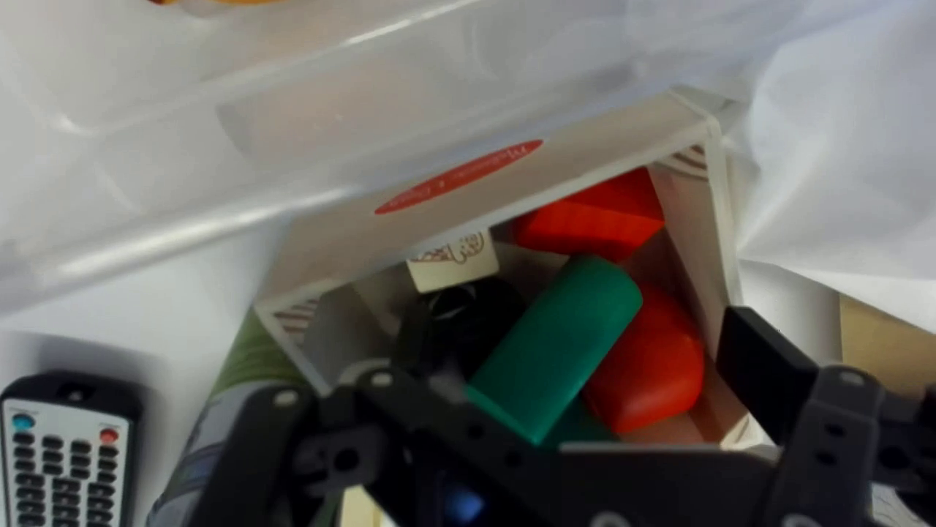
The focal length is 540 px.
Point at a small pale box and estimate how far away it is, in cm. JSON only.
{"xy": [694, 212], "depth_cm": 15.5}
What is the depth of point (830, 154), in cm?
15.3
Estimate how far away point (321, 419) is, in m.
0.11
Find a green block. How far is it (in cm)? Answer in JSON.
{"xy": [556, 348], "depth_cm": 16.2}
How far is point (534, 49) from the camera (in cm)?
17.1
